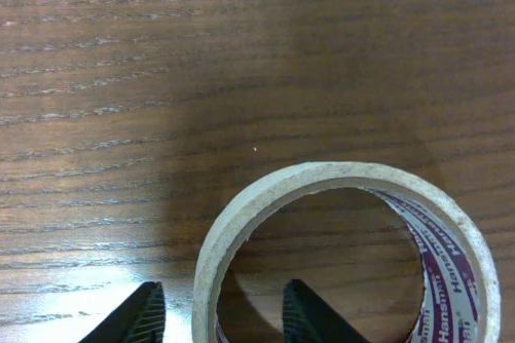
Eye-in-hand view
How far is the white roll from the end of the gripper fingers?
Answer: roughly 0.075 m
